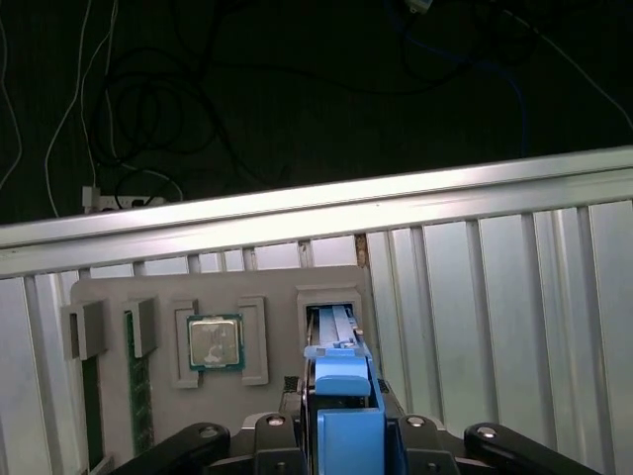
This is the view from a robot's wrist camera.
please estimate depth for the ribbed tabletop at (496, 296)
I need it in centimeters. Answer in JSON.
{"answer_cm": 27.9}
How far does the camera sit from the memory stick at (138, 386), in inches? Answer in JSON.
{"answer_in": 10.1}
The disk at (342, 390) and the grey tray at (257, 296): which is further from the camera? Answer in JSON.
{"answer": "grey tray"}
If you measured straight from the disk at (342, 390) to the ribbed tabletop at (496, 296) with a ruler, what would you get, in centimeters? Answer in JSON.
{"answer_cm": 19.3}
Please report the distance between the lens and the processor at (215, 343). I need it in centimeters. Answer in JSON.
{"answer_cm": 26.0}
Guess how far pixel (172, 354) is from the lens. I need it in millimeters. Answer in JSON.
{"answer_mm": 263}
